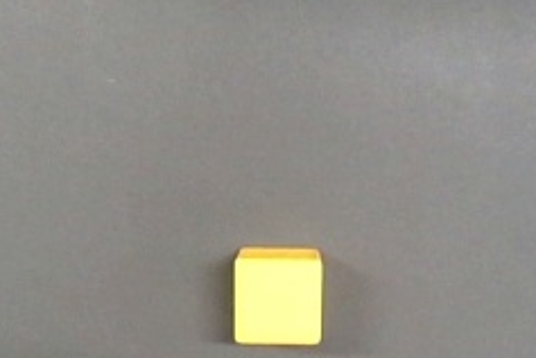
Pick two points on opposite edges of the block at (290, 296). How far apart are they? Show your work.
True size ≈ 5.1 cm
Edge pixels: (234, 296), (322, 296)
Size in the image = 322 - 234 = 88 px
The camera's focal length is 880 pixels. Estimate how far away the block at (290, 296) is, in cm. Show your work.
Depth = focal length × true size / size in the image = 880 × 5.1 / 88 = 51.0 cm
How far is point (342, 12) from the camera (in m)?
0.53
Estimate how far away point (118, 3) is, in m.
0.54
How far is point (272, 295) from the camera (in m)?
0.50
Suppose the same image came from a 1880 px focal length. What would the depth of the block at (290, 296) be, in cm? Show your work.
Depth = focal length × true size / size in the image = 1880 × 5.1 / 88 = 109.0 cm
